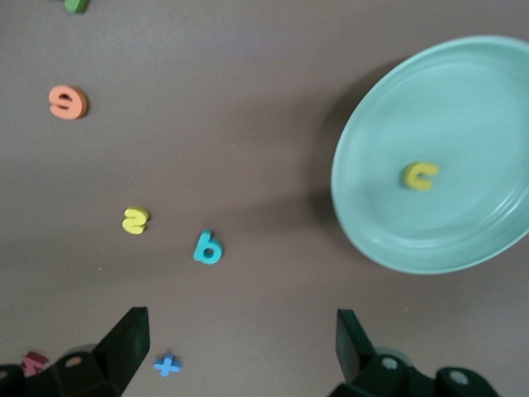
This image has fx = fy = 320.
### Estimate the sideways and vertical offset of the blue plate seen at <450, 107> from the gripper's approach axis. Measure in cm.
right: 16.3 cm / up: 12.3 cm

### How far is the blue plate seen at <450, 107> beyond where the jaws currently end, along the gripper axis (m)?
0.110 m

